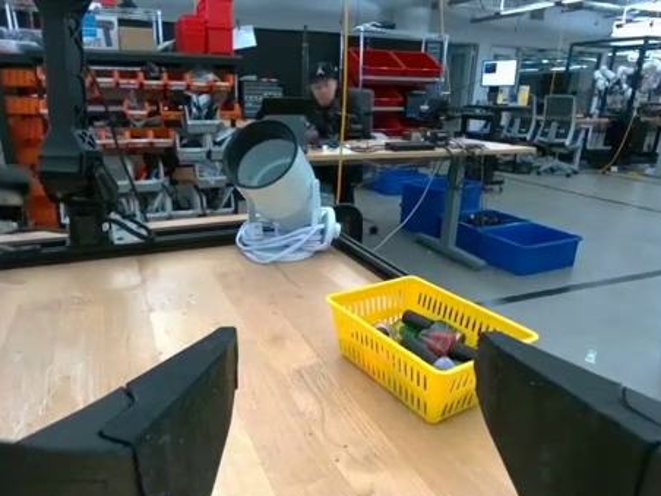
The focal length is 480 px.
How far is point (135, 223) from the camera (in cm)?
73.7
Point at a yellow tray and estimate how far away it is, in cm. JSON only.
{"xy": [439, 392], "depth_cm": 34.2}
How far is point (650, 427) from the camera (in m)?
0.06
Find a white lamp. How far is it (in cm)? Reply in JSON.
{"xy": [290, 228], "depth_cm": 70.0}
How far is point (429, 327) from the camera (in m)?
0.44
